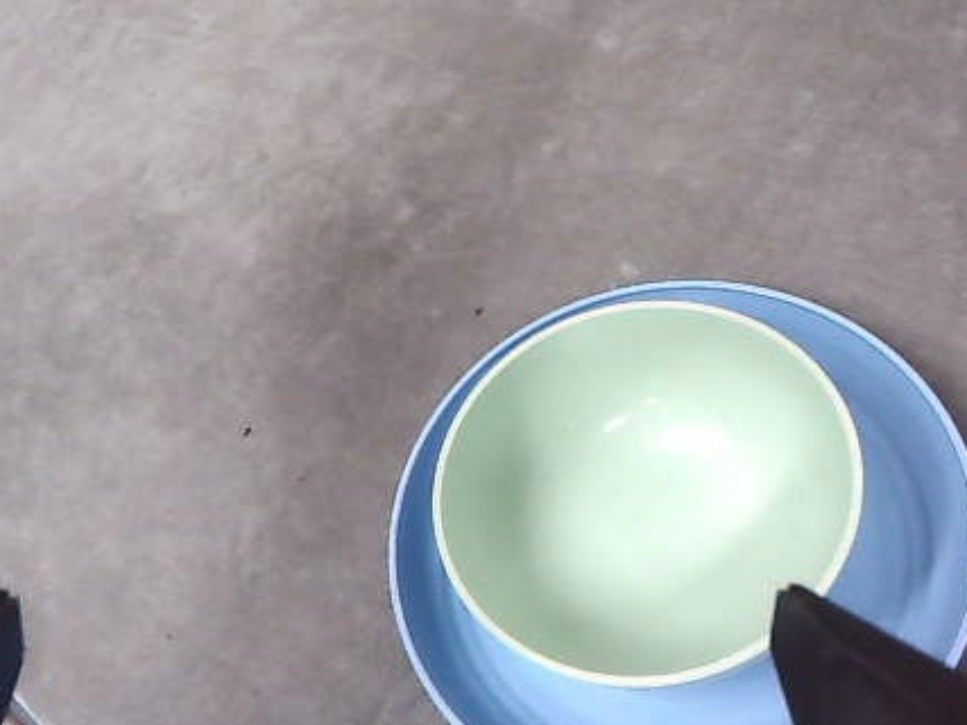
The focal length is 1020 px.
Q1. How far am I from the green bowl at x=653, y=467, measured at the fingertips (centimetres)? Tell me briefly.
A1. 28.4 centimeters, roughly.

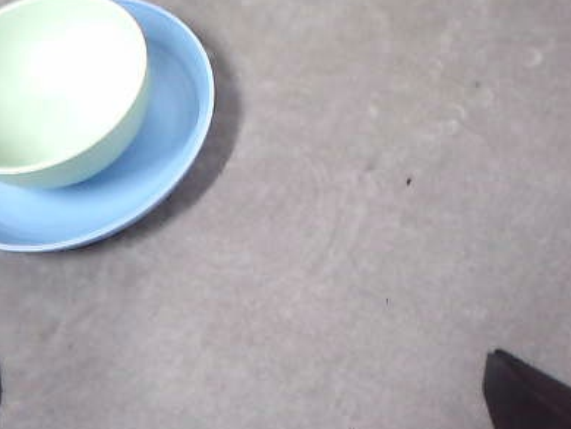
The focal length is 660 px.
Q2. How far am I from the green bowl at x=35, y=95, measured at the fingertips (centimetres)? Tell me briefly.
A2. 36.6 centimeters, roughly.

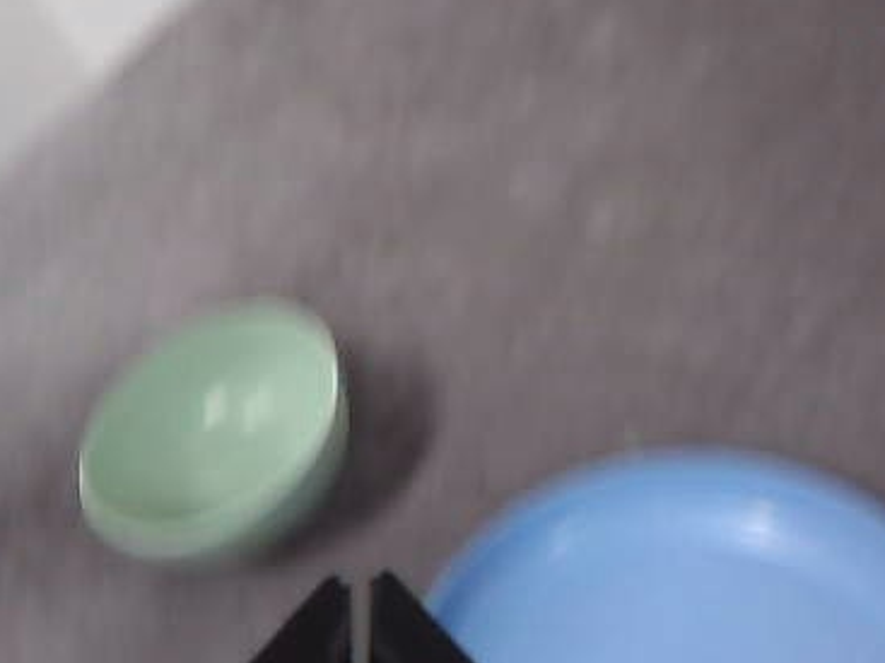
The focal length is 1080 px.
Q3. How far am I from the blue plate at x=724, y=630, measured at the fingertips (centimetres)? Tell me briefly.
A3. 31.2 centimeters, roughly.

